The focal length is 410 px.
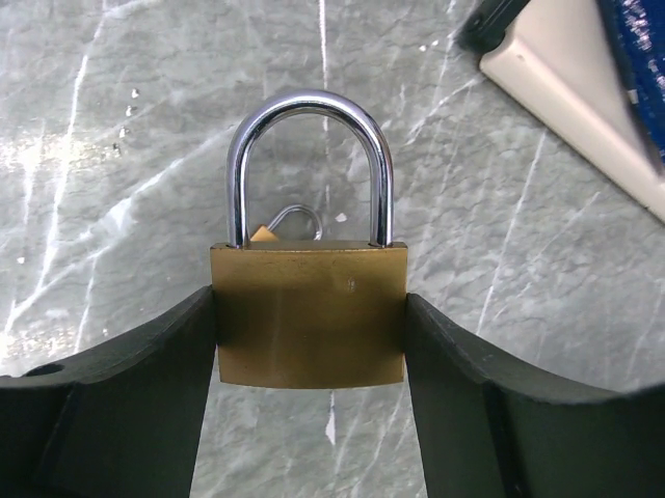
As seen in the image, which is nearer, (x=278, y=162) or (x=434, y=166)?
(x=278, y=162)

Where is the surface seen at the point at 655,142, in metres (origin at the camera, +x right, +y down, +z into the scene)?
(0.243, -0.082, 0.302)

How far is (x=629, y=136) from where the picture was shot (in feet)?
1.006

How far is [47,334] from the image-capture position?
19.5cm

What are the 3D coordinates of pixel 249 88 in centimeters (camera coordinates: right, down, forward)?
(-4.4, -8.8, 21.8)

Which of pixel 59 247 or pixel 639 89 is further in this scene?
pixel 639 89

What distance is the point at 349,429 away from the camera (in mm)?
275

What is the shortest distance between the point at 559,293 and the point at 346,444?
8.61 inches

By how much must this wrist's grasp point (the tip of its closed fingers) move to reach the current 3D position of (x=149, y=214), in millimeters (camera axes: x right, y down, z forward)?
(-87, -37, 57)

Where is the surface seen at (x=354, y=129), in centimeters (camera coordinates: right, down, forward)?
(0.8, -4.0, 13.2)

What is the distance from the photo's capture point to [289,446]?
25.8cm

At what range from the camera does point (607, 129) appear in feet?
0.963

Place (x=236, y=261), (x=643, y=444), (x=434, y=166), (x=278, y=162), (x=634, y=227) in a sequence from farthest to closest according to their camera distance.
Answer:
(x=634, y=227) > (x=434, y=166) > (x=278, y=162) > (x=236, y=261) > (x=643, y=444)

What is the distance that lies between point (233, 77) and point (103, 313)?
13.9 centimetres

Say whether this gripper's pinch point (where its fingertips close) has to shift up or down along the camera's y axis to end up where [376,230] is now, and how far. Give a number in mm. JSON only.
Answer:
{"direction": "up", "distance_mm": 25}

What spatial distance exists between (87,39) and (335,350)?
18.0 centimetres

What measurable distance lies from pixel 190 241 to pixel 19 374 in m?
0.101

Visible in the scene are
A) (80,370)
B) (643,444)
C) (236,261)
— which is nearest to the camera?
(643,444)

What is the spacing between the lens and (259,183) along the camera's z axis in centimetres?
22.7

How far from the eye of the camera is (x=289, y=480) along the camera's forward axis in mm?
261

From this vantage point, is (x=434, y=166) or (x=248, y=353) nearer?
(x=248, y=353)

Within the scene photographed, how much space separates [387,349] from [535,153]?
245 millimetres

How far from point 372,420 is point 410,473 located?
0.062m

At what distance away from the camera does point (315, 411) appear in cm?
26.2

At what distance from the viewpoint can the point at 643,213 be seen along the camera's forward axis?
37.8cm

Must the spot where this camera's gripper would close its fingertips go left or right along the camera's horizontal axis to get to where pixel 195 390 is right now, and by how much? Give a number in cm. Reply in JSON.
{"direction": "left", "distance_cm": 3.3}

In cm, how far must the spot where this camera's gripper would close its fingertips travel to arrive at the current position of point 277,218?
9.5
